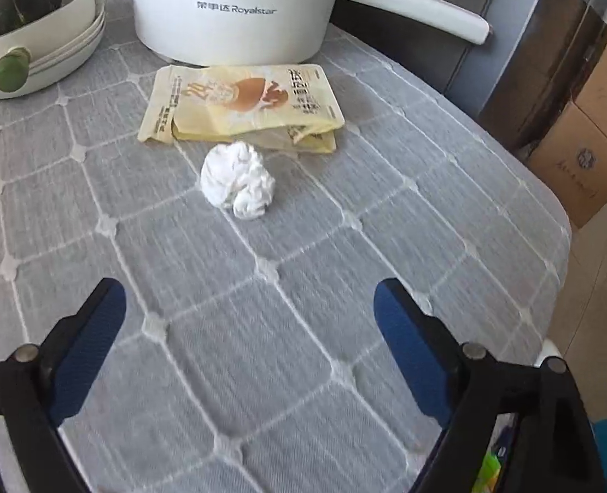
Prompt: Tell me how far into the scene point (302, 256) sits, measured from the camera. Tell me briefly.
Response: That's 19.8 cm.

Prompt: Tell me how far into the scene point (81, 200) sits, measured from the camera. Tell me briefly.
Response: That's 17.4 cm.

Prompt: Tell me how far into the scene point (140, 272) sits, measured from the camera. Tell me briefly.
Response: That's 16.5 cm.

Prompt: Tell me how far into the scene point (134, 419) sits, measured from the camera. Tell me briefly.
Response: That's 12.7 cm.

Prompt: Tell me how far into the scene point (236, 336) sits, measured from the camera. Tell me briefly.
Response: That's 16.3 cm.

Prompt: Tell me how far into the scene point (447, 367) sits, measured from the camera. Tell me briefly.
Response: That's 7.4 cm.

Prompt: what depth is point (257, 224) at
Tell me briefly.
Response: Roughly 20.1 cm from the viewpoint.

